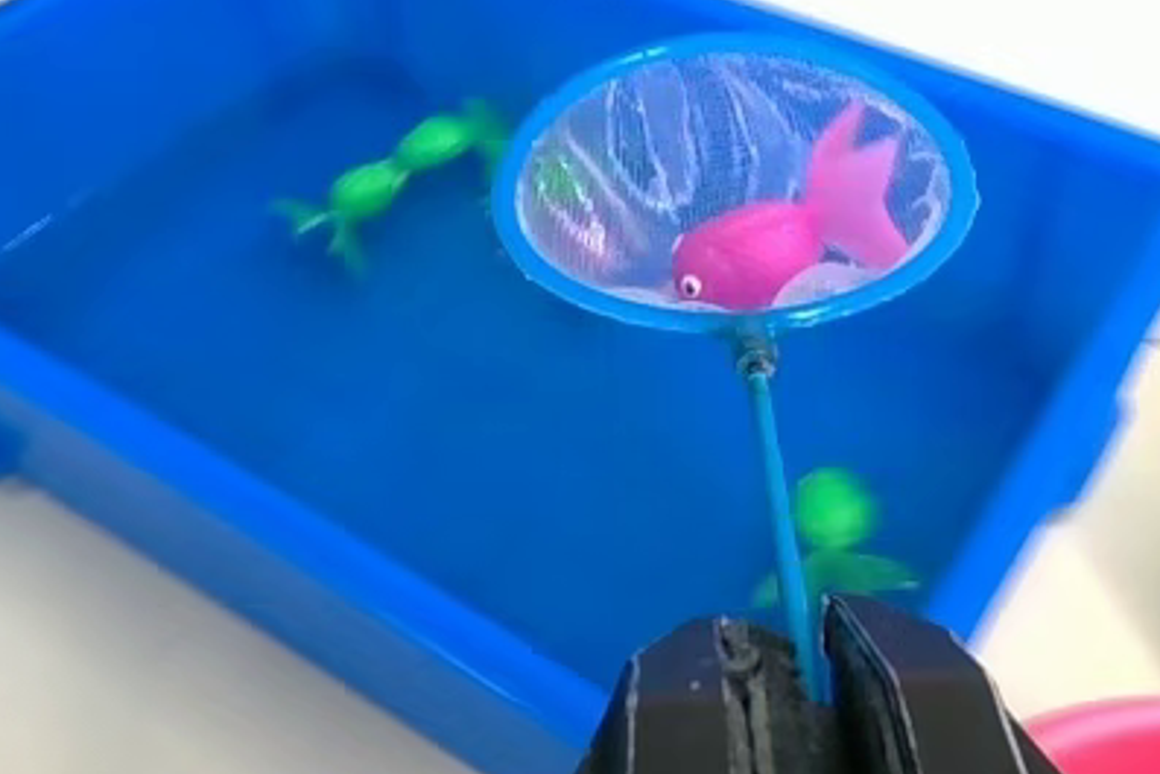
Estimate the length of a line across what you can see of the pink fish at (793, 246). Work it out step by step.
Actual size: about 3.7 cm
Edges: (719, 305), (893, 168)
Size in pixels = sqrt((893 - 719)^2 + (305 - 168)^2) = 221 px
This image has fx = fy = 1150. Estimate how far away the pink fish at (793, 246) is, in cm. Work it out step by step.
Depth = focal length * actual size / size in pixels = 1150 * 3.7 / 221 = 19.3 cm
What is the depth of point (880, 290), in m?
0.17
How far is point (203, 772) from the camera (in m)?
0.25
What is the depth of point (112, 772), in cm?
24.9
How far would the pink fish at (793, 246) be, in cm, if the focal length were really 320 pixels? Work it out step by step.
Depth = focal length * actual size / size in pixels = 320 * 3.7 / 221 = 5.4 cm
